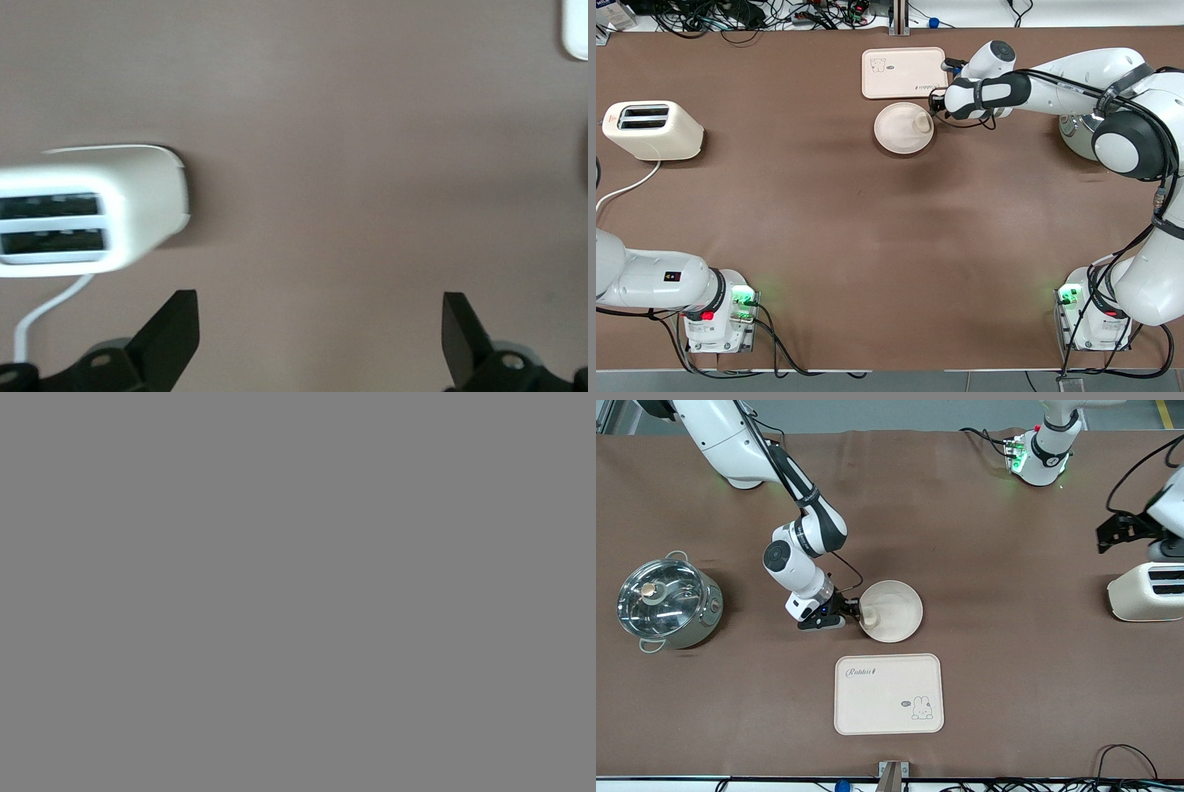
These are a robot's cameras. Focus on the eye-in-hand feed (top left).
The cream toaster at (96, 208) lies ahead of the gripper tips, along the gripper axis, by 315 mm.
With respect to the gripper tips, the lateral displacement of the cream toaster at (96, 208) is 281 mm to the left.
